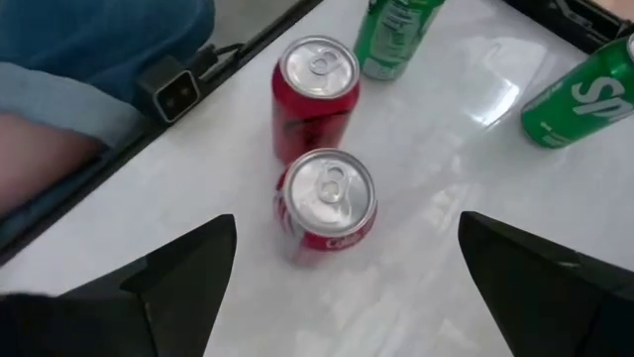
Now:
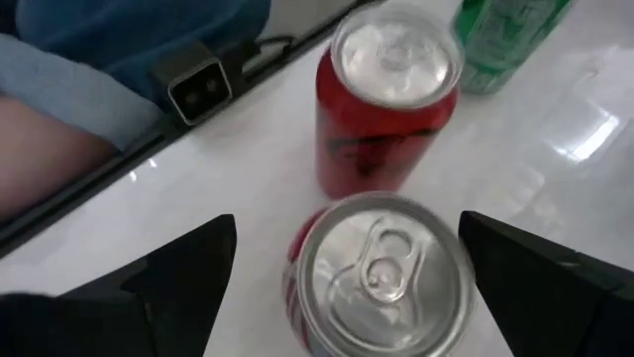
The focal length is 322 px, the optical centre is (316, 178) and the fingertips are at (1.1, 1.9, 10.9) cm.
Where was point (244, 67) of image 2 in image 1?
[204, 74]
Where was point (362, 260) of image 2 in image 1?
[317, 184]
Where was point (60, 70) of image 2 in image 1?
[49, 85]
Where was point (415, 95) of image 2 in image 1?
[334, 90]
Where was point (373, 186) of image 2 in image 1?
[317, 150]
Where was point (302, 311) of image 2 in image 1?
[289, 213]
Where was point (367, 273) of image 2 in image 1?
[321, 190]
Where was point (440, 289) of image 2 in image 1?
[360, 193]
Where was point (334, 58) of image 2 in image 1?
[282, 69]
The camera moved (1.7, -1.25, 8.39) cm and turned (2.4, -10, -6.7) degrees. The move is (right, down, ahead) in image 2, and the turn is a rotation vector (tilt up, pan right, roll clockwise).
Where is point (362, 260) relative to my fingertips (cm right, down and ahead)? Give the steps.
In image 1: (317, 184)
Lens distortion: small
With the camera's turn undone = (317, 184) rotated by (-2.4, 10, 6.7) degrees = (372, 201)
Parallax in y = 201 − 260 = -59 px
Pixels from centre = 201 − 178 = 23 px
Depth = (focal length × move down − pixels from centre × move ahead) / parallax = (322 × (-1.25) − 23 × 8.39) / (-59) = (-402.5 − 192.97) / (-59) = -595.47 / (-59) = 10.1 cm
Right of the camera = (x − centre x) × depth / focal length = (362 − 316) × 10.1 / 322 = 1.4 cm
Down from the camera = (y − centre y) × depth / focal length = (260 − 178) × 10.1 / 322 = 2.6 cm
Offset = (right, down, depth) − fingertips = (1.4, 2.6, 10.1) − (1.1, 1.9, 10.9) = (0.3, 0.7, -0.8) cm
Between the fingers? yes
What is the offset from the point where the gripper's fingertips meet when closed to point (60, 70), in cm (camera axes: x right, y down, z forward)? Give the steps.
In image 1: (49, 85)
Lens distortion: small
With the camera's turn undone = (49, 85) rotated by (-2.4, 10, 6.7) degrees = (145, 85)
Parallax in x = 145 − 60 = 85 px
Pixels from centre = 145 − 316 = -171 px
Depth = (focal length × move right − pixels from centre × move ahead) / parallax = (322 × 1.7 − (-171) × 8.39) / 85 = (547.4 − (-1434.69)) / 85 = 1982.09 / 85 = 23.3 cm
Right of the camera ≈ -18.8 cm
Down from the camera ≈ -7.9 cm
Offset = (right, down, depth) − fingertips = (-18.8, -7.9, 23.3) − (1.1, 1.9, 10.9) = (-19.9, -9.8, 12.4) cm
Between the fingers? no
